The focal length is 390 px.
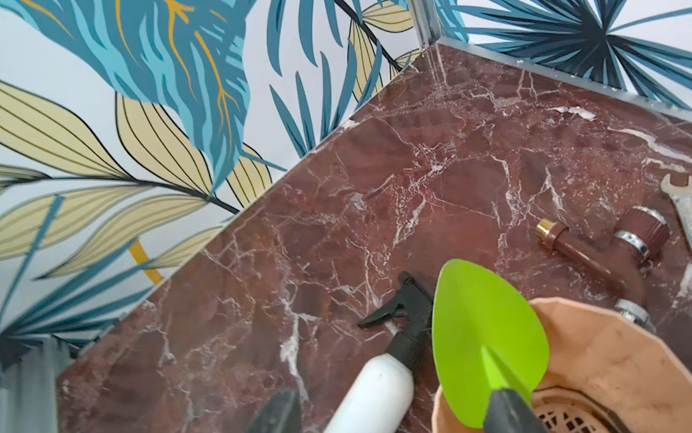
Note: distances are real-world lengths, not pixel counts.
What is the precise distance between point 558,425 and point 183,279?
0.470 m

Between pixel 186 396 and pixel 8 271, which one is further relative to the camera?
pixel 8 271

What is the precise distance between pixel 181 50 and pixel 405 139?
307mm

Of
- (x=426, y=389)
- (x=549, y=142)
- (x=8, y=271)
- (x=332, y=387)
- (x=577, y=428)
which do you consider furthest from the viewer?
(x=8, y=271)

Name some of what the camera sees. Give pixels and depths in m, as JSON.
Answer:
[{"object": "brown fitting", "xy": [595, 263], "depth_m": 0.320}]

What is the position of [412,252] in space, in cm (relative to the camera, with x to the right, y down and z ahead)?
(7.6, 3.6, 43.1)

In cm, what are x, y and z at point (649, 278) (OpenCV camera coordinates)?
(26.4, 5.1, 31.3)

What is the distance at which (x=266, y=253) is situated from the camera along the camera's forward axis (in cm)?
52.4

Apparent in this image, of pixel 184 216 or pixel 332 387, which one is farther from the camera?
pixel 184 216

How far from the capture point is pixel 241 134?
60.4 cm

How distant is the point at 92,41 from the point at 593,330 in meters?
0.547

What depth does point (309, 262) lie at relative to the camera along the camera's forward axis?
486mm

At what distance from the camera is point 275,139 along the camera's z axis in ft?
2.093

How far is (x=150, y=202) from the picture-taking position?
0.583m

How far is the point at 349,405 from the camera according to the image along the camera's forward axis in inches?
12.83

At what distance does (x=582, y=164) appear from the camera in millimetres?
398

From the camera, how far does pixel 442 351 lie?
220 mm

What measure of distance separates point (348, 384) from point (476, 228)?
0.196m
